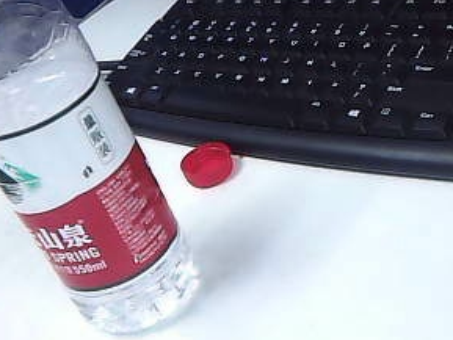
Which one is more in the foreground, the red cap @ [209, 165] or the bottle?
Answer:
the bottle
The red cap @ [209, 165] — how wide is it in reality?
Answer:
0.032 metres
